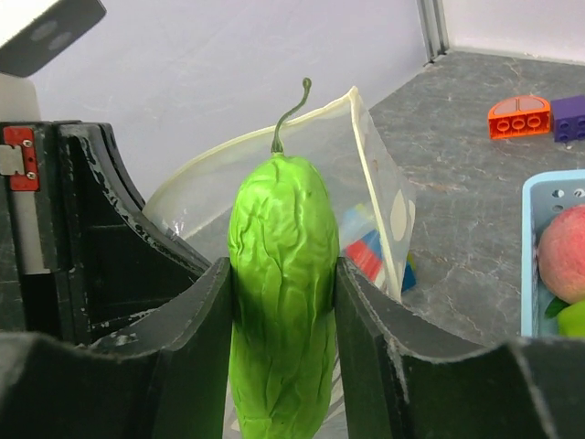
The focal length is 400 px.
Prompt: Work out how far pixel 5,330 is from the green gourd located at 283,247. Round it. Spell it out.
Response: Ten centimetres.

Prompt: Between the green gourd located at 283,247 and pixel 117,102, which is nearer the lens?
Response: The green gourd located at 283,247.

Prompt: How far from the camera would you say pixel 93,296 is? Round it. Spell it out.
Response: Fifteen centimetres.

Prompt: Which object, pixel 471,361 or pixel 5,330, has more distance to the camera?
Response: Pixel 5,330.

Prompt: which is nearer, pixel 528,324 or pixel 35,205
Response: Pixel 35,205.

